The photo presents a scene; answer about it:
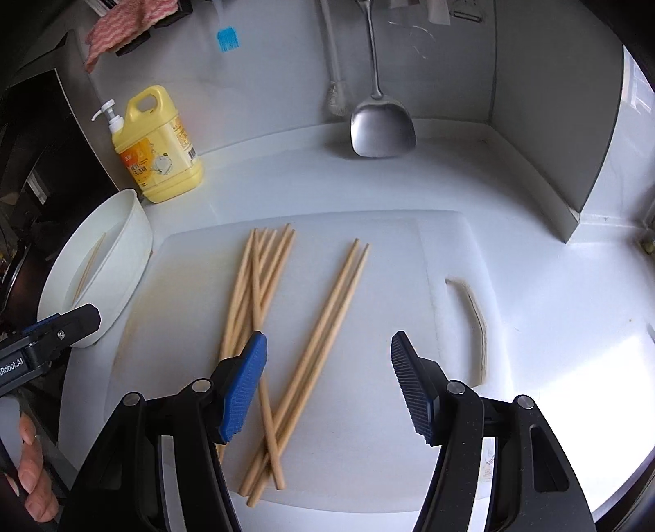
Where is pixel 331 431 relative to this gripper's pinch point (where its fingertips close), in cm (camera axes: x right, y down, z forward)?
(0.0, 6.8, 2.0)

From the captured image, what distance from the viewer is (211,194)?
0.372 m

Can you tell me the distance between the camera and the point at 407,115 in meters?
0.295

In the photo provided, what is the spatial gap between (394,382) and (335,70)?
42.2 cm

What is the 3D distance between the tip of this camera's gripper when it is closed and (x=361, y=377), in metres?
0.056

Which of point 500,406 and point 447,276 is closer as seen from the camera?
point 500,406

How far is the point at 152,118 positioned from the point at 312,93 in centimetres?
26.9

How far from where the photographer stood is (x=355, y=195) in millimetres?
301

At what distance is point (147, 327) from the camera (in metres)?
0.223

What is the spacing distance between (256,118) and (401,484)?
519 mm

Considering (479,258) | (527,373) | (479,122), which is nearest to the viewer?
(527,373)

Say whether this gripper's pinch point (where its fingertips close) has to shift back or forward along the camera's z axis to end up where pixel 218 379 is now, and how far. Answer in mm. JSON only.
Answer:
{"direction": "back", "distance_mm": 49}

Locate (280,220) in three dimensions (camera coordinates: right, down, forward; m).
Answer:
(-0.056, -0.066, 0.277)

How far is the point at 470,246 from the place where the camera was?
21.9 cm

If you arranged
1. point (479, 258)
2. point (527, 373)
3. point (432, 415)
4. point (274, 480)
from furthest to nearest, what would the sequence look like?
point (479, 258) > point (527, 373) > point (274, 480) > point (432, 415)

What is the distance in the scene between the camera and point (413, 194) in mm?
288

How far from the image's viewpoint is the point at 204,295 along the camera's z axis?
0.233 metres

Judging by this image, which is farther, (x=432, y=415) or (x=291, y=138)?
(x=291, y=138)

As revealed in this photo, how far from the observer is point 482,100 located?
1.001ft

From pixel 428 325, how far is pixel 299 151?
1.191 feet

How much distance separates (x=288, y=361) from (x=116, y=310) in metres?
0.255

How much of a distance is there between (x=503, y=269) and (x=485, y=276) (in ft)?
0.116

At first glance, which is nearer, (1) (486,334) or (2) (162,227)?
(1) (486,334)

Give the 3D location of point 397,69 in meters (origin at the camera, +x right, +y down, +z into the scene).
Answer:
(0.109, -0.336, 0.288)

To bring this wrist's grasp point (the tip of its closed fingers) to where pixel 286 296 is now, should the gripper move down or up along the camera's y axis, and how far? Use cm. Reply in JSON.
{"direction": "up", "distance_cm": 2.2}

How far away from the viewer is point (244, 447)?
147 millimetres

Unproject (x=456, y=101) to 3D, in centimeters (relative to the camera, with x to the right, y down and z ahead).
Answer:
(22.4, -31.3, 31.9)
